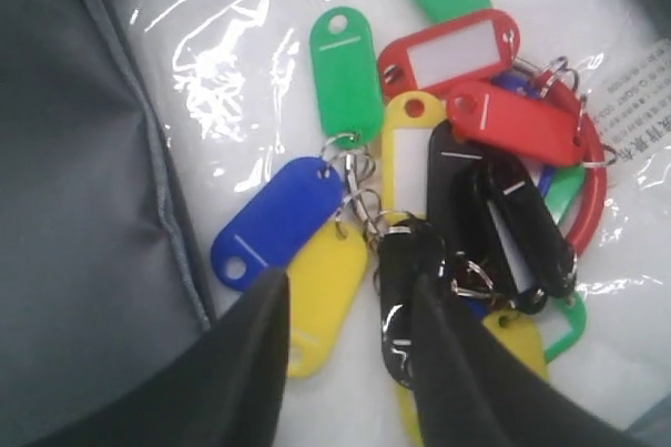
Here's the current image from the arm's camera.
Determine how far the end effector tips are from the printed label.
130 millimetres
